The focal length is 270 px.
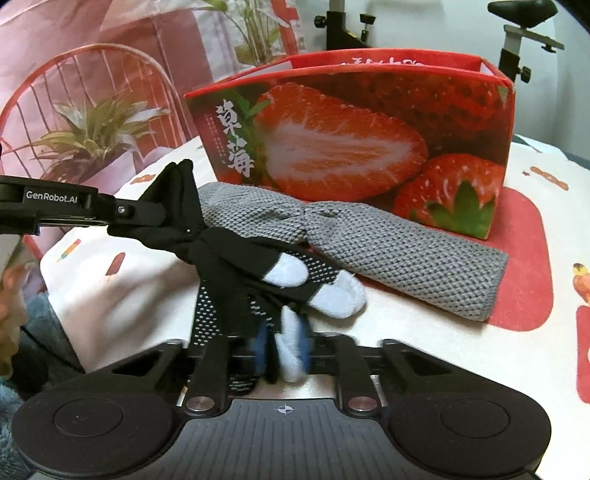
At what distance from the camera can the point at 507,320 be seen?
13.1cm

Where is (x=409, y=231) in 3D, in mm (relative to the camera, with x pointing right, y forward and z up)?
(82, 162, 17)

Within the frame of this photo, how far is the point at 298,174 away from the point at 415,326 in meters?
0.172

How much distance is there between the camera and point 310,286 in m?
0.166

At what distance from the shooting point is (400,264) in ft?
0.516

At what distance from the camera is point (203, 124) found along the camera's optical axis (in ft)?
0.894

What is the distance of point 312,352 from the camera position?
0.094m

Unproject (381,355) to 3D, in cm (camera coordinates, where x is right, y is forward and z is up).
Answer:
(3.3, 8.4, -3.3)

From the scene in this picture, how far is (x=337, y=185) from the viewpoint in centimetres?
23.6

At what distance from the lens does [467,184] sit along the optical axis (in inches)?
6.32

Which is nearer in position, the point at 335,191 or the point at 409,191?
the point at 409,191

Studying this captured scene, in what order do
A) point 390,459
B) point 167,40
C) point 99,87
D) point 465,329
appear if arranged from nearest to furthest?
1. point 390,459
2. point 465,329
3. point 99,87
4. point 167,40

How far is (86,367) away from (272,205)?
0.732 feet

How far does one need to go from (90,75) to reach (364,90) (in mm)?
492

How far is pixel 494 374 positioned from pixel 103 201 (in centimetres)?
25.3

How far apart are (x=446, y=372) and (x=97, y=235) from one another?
0.445 m

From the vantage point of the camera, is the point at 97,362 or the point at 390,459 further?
the point at 97,362

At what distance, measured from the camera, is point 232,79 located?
298mm

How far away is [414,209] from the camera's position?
0.673 ft

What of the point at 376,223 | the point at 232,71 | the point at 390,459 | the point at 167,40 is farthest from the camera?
the point at 232,71

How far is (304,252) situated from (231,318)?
7.4cm

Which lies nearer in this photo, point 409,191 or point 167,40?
point 409,191

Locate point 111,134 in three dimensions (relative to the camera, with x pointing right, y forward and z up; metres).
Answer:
(-0.326, 0.416, 0.236)
